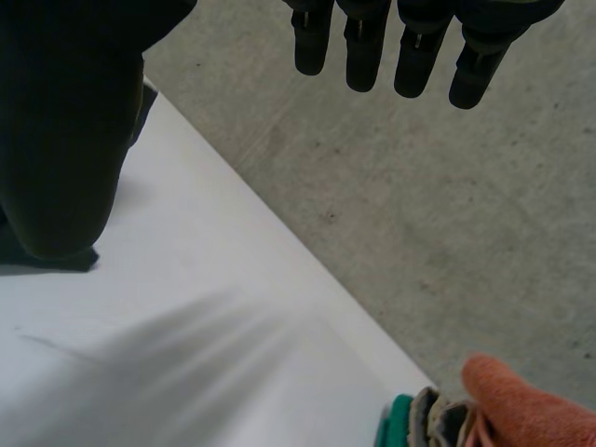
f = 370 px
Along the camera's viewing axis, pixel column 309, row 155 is 687 mm out.
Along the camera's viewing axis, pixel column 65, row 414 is 186 mm out.
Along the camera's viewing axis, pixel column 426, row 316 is 628 mm out.
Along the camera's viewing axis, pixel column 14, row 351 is 191 mm out.
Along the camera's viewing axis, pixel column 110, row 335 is 239 mm out.
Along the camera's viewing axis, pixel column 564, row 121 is 550 mm out.
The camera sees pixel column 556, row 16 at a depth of 549 mm.
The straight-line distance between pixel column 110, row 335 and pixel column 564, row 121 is 655 mm.
